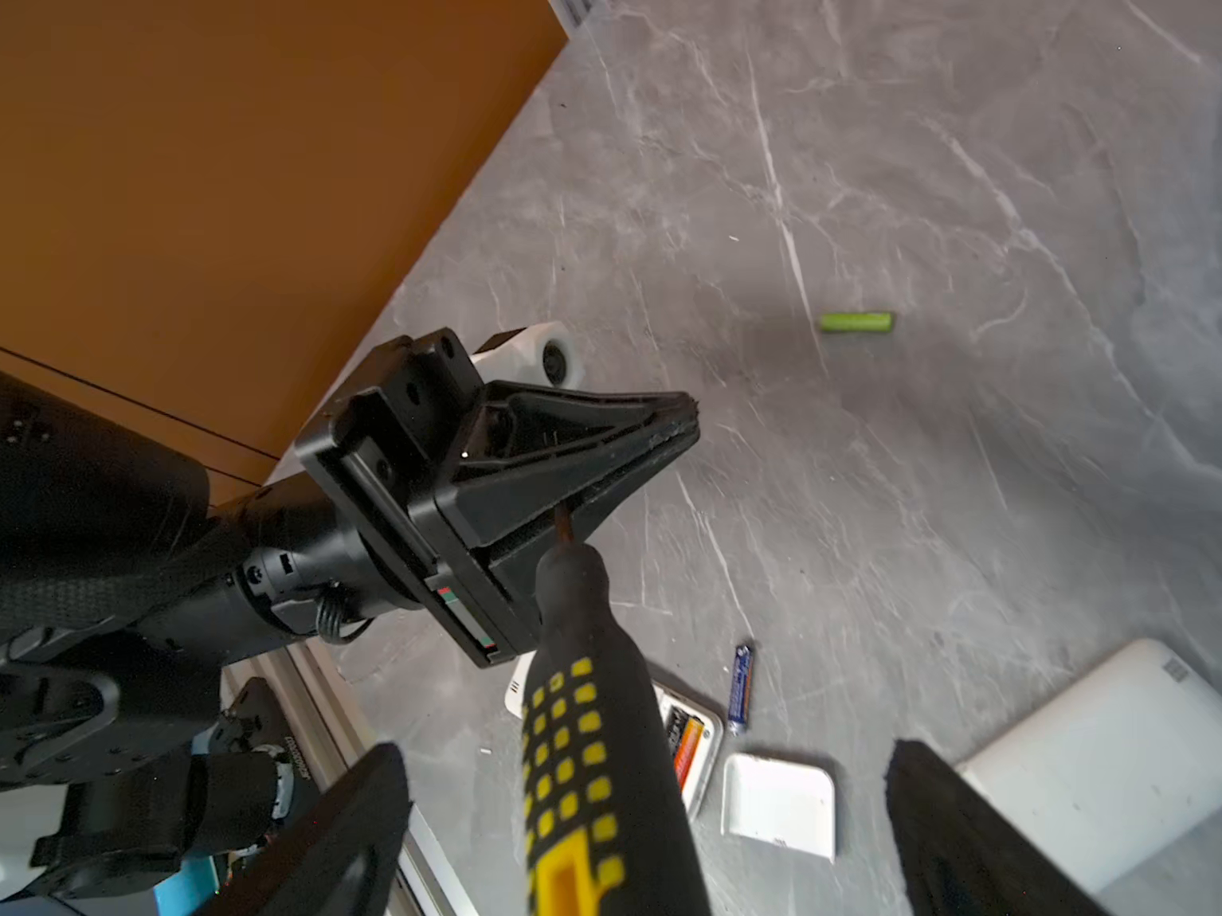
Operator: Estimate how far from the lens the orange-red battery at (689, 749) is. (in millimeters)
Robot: About 294mm from the camera.
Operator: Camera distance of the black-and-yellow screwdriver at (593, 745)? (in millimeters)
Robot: It's 88mm away.
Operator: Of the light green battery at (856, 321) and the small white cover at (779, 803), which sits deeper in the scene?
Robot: I think the light green battery.
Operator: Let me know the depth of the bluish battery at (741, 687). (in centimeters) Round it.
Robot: Maybe 30cm.
